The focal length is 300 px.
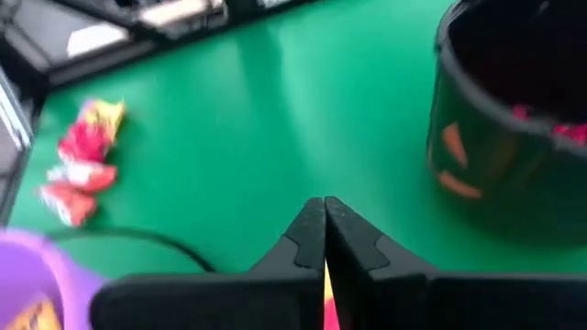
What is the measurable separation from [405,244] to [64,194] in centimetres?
35.0

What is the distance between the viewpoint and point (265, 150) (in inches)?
13.10

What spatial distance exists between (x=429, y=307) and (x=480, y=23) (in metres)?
0.253

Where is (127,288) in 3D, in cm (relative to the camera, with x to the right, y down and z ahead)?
(-1.9, 1.5, 3.4)

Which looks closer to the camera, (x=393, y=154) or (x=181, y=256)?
(x=181, y=256)

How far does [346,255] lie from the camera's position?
0.072 metres

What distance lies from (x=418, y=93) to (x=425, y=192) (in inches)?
5.16

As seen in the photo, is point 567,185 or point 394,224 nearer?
point 567,185

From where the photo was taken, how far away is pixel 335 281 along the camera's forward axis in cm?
8.4

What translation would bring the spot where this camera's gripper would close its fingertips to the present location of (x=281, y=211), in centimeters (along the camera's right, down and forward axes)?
(-2.1, 2.8, 17.7)

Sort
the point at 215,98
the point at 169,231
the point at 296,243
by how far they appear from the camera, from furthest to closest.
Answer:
the point at 215,98 → the point at 169,231 → the point at 296,243

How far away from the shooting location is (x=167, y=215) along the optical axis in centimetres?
30.6

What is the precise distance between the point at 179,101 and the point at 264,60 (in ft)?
0.438

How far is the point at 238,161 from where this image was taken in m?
0.331

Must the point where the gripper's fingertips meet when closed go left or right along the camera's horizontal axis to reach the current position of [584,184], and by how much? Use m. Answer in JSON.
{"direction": "right", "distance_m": 0.125}

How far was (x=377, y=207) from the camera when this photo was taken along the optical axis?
27.0cm

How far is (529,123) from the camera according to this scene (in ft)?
0.445

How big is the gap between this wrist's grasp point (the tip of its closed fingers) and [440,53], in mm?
129

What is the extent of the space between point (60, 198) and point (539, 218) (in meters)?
0.420

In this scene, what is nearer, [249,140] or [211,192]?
[211,192]

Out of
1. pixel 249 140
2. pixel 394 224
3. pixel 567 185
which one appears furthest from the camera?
pixel 249 140

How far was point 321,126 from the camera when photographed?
339 mm

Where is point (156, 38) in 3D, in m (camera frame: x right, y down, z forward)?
(-0.220, -0.202, 0.478)

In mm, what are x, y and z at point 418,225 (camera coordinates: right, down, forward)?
(108, 54, 254)

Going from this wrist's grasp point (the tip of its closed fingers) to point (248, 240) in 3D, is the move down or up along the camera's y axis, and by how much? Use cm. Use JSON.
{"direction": "down", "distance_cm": 5.3}

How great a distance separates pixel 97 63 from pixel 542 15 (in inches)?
22.66

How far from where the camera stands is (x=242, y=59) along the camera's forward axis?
44.4 cm
